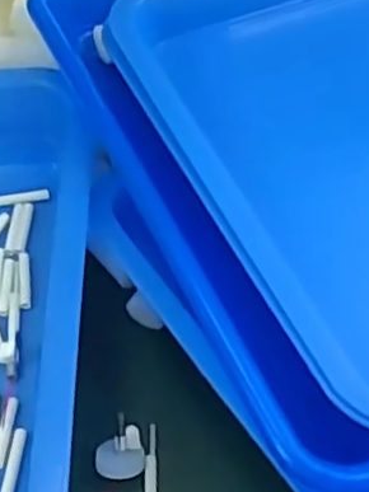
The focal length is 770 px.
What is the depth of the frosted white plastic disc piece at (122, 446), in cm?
32.7
